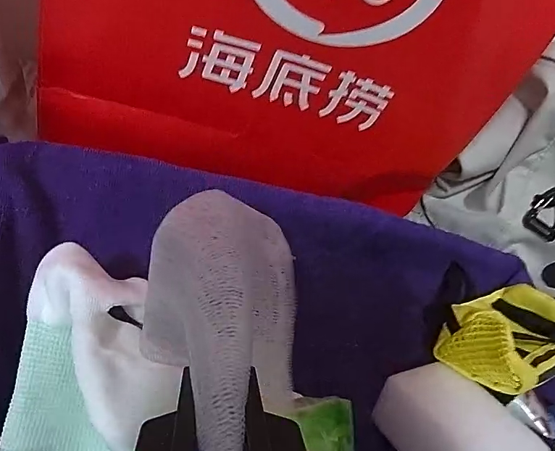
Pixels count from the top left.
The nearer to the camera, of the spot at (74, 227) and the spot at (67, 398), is the spot at (67, 398).
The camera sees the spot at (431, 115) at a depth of 0.210 metres.
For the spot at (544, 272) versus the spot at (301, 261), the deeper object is the spot at (544, 272).
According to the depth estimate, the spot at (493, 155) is 0.273 metres from the camera.
